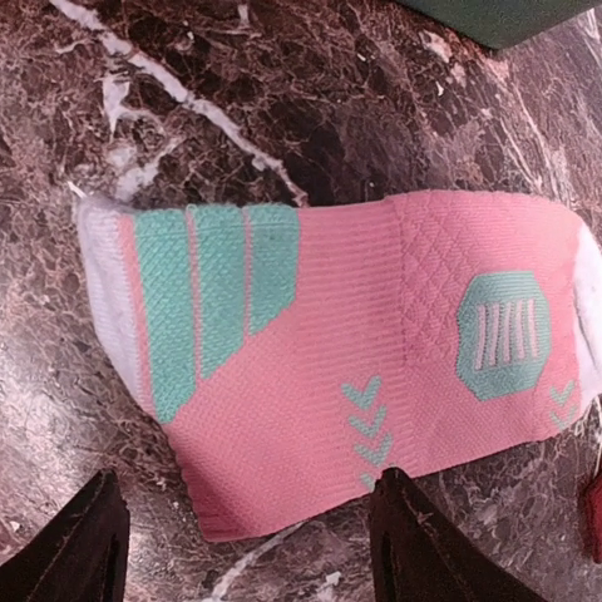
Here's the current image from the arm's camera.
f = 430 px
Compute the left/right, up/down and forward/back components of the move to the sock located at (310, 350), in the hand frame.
right: 1.7 centimetres, up: 2.5 centimetres, forward: 3.6 centimetres
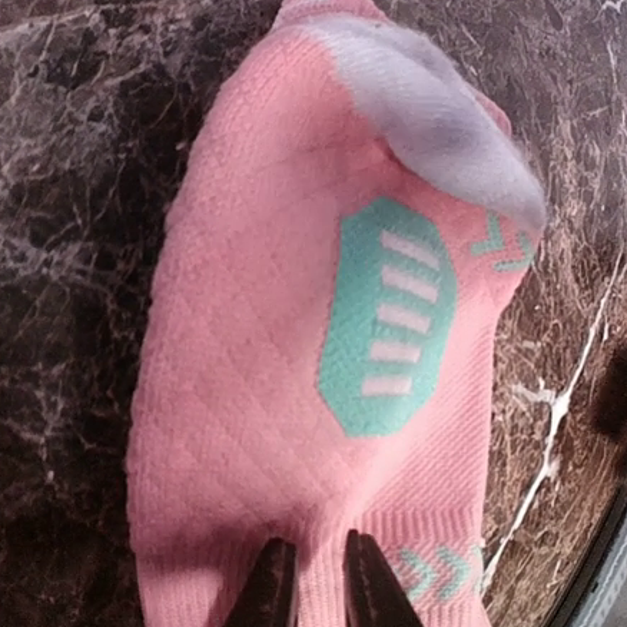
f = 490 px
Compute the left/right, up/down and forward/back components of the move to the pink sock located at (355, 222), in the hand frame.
right: 0.6 centimetres, up: 6.3 centimetres, forward: 2.4 centimetres
